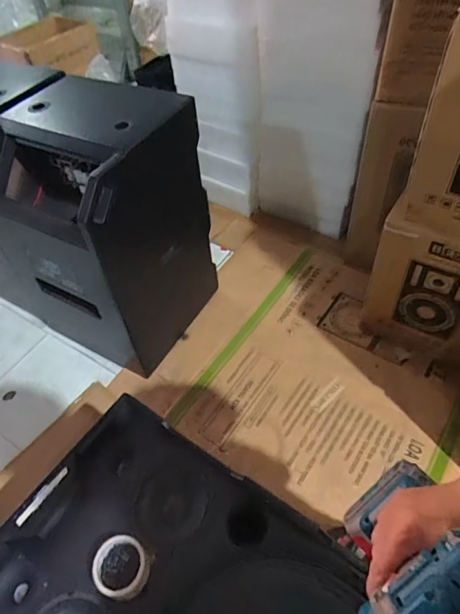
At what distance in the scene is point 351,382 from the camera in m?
1.575

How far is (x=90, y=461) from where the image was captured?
0.901 m

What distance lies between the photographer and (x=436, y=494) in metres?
0.411

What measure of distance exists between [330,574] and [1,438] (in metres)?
1.226

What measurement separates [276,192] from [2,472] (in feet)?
5.029

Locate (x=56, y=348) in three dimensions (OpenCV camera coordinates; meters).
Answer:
(-0.703, 0.165, 1.732)

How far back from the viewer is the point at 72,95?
124.5cm

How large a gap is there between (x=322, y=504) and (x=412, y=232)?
2.765 ft

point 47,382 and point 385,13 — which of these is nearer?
point 385,13

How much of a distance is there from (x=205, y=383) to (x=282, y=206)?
95.0cm

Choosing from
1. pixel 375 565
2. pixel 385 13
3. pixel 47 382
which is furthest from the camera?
pixel 47 382

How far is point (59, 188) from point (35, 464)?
892 millimetres

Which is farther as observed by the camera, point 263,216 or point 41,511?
point 263,216

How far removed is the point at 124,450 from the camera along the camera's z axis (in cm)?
92.9

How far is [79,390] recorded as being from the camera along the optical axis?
5.278 ft

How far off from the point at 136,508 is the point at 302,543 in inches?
12.62

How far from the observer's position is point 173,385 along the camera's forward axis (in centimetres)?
158.6

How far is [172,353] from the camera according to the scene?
5.515 feet

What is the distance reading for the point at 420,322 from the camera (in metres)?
1.504

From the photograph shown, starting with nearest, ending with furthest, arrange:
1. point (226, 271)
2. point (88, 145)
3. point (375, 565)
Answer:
1. point (375, 565)
2. point (88, 145)
3. point (226, 271)

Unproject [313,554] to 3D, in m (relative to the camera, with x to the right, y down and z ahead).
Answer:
(0.145, 0.435, 0.791)

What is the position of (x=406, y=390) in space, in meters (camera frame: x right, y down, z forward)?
(0.604, 0.286, 1.537)

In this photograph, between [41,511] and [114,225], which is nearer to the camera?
[41,511]
